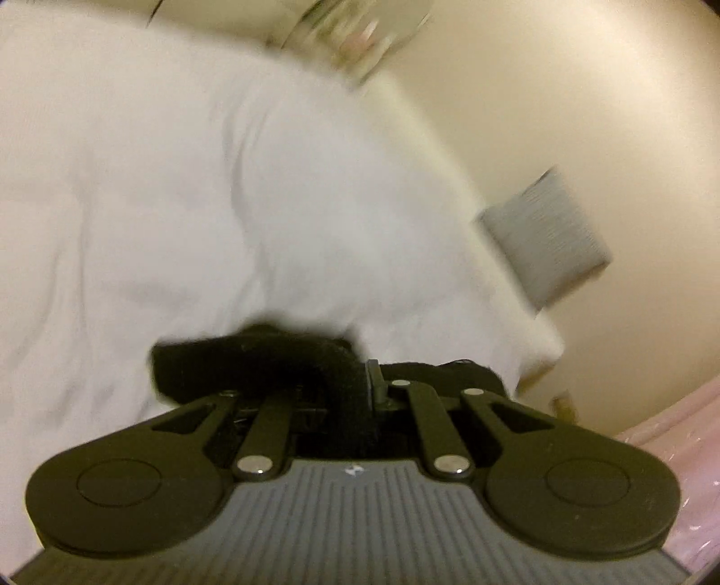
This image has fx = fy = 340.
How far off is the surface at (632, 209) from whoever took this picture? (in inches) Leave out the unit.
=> 37.9
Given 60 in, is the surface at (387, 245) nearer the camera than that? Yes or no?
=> yes
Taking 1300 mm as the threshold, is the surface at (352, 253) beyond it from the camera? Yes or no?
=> no
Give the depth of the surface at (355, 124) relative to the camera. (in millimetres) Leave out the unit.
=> 918
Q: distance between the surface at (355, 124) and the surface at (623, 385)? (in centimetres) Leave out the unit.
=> 152.0
